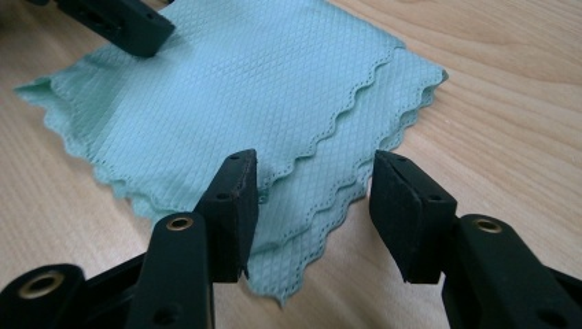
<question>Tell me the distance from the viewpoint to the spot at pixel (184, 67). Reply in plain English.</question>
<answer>The camera is 13.9 centimetres from the spot at pixel (184, 67).</answer>
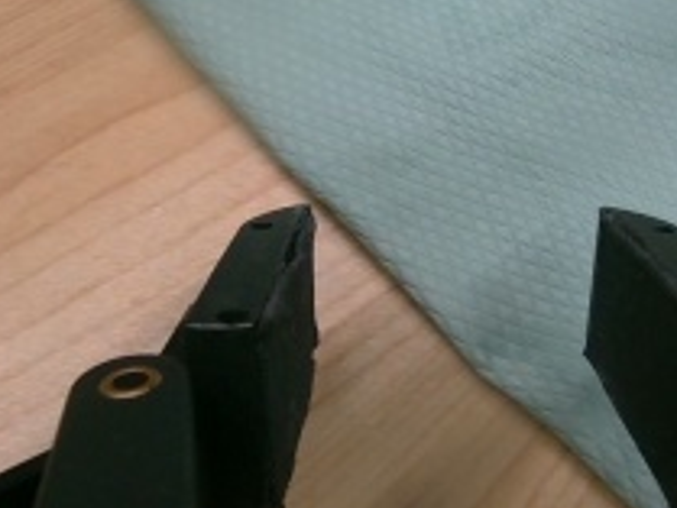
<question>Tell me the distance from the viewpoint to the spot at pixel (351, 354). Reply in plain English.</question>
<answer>The camera is 11.9 centimetres from the spot at pixel (351, 354).</answer>
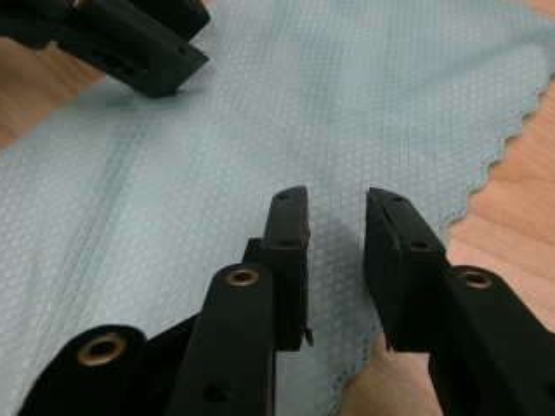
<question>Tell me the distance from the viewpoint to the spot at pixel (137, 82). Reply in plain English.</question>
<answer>The camera is 13.4 centimetres from the spot at pixel (137, 82).</answer>
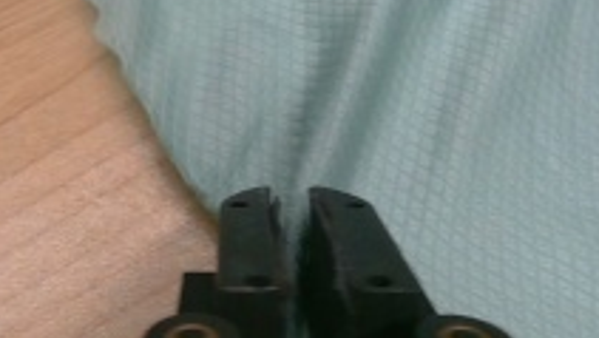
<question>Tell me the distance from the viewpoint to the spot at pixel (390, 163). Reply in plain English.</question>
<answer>The camera is 11.0 centimetres from the spot at pixel (390, 163).</answer>
